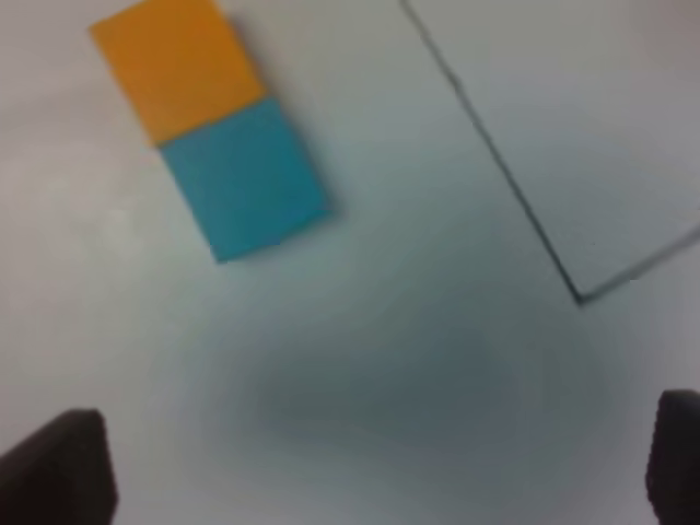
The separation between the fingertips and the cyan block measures 12 cm.
